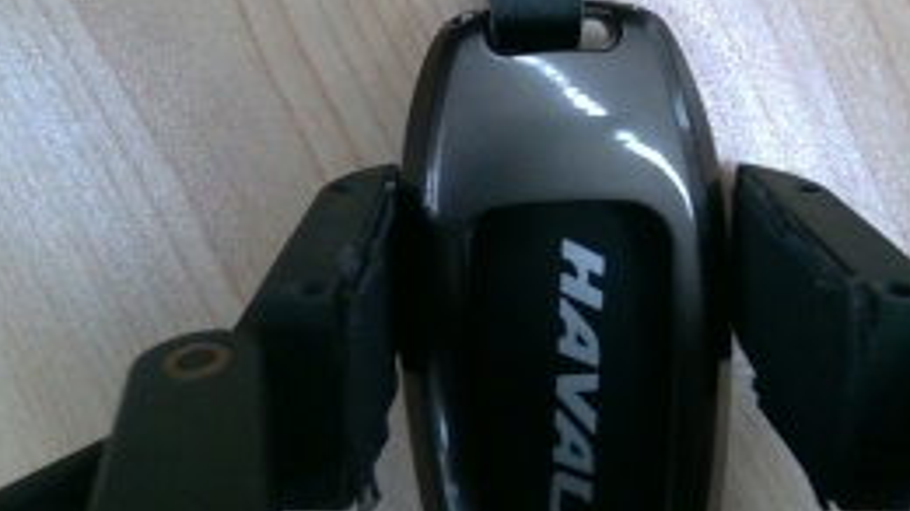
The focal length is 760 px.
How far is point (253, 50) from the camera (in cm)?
10.8
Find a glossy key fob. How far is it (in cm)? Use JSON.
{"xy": [568, 344], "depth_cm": 8.3}
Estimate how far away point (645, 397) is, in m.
0.083
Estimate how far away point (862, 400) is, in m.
0.068
